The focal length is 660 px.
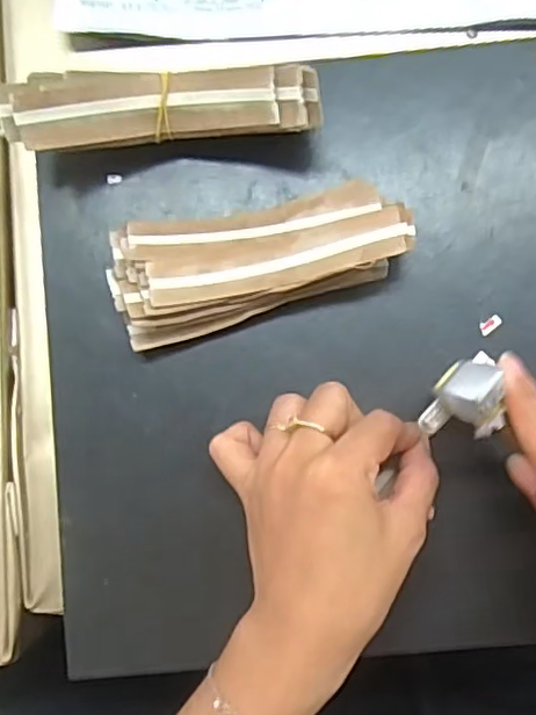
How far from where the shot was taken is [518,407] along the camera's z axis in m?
0.266

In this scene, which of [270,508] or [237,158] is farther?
[237,158]

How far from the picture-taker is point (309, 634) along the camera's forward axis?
0.256 metres

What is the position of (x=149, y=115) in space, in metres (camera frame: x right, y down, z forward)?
(-0.055, -0.112, 0.331)

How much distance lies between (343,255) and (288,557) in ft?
0.460

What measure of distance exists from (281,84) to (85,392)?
6.85 inches

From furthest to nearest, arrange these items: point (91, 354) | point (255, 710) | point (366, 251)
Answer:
point (91, 354)
point (366, 251)
point (255, 710)

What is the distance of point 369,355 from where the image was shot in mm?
331

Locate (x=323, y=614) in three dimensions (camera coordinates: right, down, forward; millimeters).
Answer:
(22, 103, 255)

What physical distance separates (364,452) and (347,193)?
13.3 centimetres

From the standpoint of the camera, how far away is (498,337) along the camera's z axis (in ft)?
1.084

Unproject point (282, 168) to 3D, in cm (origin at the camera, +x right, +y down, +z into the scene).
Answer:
(0.9, -9.4, 35.2)

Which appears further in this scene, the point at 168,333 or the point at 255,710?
the point at 168,333

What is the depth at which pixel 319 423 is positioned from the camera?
28.8 centimetres

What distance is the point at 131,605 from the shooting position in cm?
33.1

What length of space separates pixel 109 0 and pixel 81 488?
26.0 centimetres

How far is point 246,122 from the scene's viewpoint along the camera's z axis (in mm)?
324

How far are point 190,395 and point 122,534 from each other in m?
0.079

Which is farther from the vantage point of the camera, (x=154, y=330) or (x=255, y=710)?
(x=154, y=330)

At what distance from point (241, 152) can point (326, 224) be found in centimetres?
6.6

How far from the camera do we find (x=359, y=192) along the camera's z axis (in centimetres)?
32.9

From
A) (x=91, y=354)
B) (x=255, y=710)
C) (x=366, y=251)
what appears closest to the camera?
(x=255, y=710)

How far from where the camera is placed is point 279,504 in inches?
10.81
